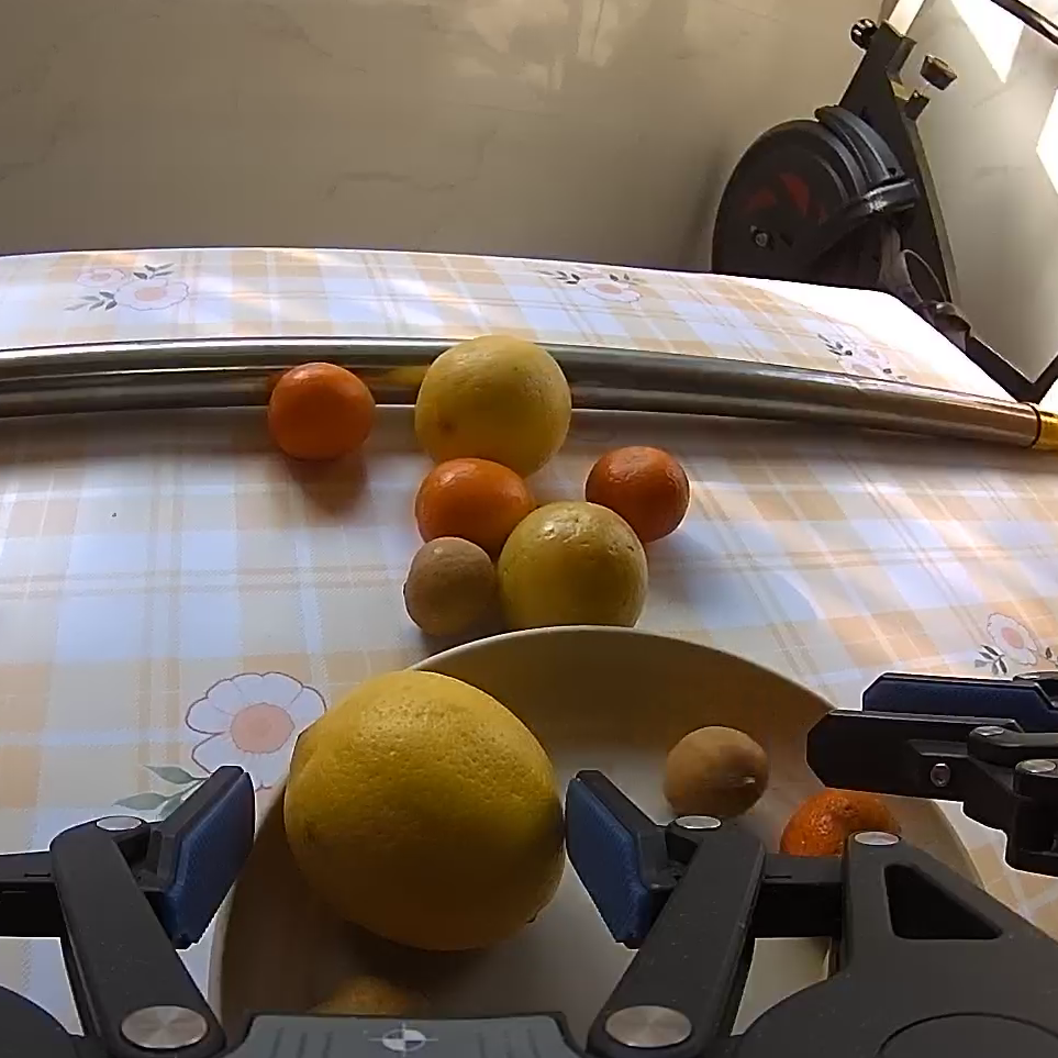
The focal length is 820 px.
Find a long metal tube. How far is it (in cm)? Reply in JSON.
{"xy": [148, 371], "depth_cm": 30.4}
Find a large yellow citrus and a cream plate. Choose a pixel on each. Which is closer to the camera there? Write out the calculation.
Large yellow citrus: at (423, 812), depth ≈ 13.6 cm
Cream plate: at (607, 699), depth ≈ 22.6 cm
Compare the depths: 13.6 < 22.6
Closer: large yellow citrus
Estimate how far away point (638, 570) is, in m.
0.239
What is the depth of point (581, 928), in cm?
18.7
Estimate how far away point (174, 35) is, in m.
1.082
